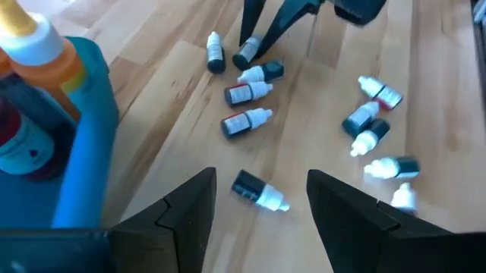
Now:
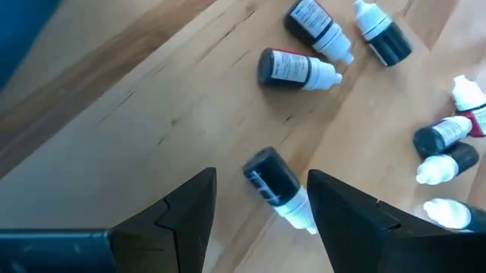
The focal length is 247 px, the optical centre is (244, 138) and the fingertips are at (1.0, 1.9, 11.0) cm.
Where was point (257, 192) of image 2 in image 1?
[243, 196]
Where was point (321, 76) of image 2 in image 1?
[257, 118]
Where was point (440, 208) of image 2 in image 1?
[375, 167]
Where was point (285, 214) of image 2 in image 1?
[264, 203]
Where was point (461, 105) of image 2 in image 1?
[370, 94]
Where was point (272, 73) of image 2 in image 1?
[230, 132]
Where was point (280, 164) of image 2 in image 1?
[250, 175]
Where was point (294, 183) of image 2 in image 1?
[263, 181]
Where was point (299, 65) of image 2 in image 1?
[242, 120]
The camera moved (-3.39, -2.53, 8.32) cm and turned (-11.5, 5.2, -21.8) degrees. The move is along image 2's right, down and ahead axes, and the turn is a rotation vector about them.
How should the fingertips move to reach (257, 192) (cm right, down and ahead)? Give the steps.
Same point in image 1: (243, 196)
Lens distortion: small
With the camera's turn undone = (243, 196) rotated by (11.5, -5.2, 21.8) degrees = (209, 138)
Disparity in y = 138 - 192 = -54 px
Pixels from centre = 138 - 138 = 0 px
Depth = (focal length × move down - pixels from centre × move ahead) / disparity = (247 × (-2.53) - 0 × 8.32) / (-54) = (-624.91 - 0) / (-54) = -624.91 / (-54) = 11.6 cm
Right of the camera = (x - centre x) × depth / focal length = (257 - 244) × 11.6 / 247 = 0.6 cm
Down from the camera = (y - centre y) × depth / focal length = (192 - 138) × 11.6 / 247 = 2.5 cm
Offset = (right, down, depth) - fingertips = (0.6, 2.5, 11.6) - (1.0, 1.9, 11.0) = (-0.4, 0.6, 0.6) cm
Between the fingers? yes
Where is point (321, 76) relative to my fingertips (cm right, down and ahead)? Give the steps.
Same point in image 1: (257, 118)
Lens distortion: small
With the camera's turn undone = (257, 118) rotated by (11.5, -5.2, 21.8) degrees = (251, 70)
Disparity in x = 251 - 321 = -70 px
Pixels from centre = 251 - 244 = 7 px
Depth = (focal length × move right - pixels from centre × move ahead) / disparity = (247 × (-3.39) - 7 × 8.32) / (-70) = (-837.33 - 58.24) / (-70) = -895.57 / (-70) = 12.8 cm
Right of the camera = (x - centre x) × depth / focal length = (321 - 244) × 12.8 / 247 = 4.0 cm
Down from the camera = (y - centre y) × depth / focal length = (76 - 138) × 12.8 / 247 = -3.2 cm
Offset = (right, down, depth) - fingertips = (4.0, -3.2, 12.8) - (1.0, 1.9, 11.0) = (3.0, -5.1, 1.8) cm
Between the fingers? no
